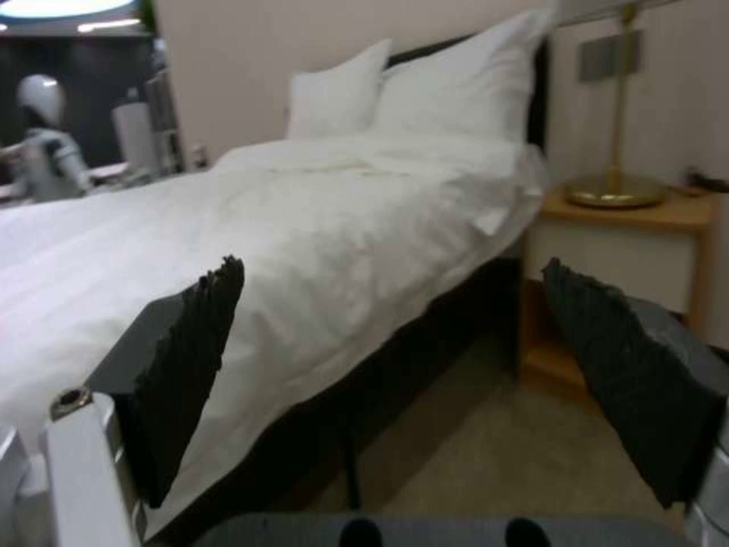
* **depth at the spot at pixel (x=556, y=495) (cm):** 83.2
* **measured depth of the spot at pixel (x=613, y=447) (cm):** 91.7
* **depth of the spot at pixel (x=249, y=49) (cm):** 247.5
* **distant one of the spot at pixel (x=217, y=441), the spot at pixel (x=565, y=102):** spot at pixel (x=565, y=102)
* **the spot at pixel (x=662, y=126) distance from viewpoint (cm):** 106.0
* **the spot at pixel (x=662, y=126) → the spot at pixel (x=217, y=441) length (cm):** 129.7
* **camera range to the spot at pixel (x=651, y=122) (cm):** 107.6
